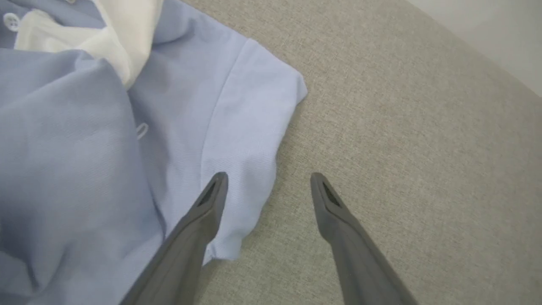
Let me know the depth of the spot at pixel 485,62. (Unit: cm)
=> Looks like 23.9 centimeters.
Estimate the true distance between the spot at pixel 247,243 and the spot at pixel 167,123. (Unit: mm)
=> Estimated: 100 millimeters.
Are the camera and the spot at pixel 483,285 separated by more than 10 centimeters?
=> Yes
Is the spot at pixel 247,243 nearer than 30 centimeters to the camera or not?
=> Yes
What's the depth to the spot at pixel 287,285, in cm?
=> That's 14.6 centimeters.
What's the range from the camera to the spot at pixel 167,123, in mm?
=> The depth is 146 millimeters.
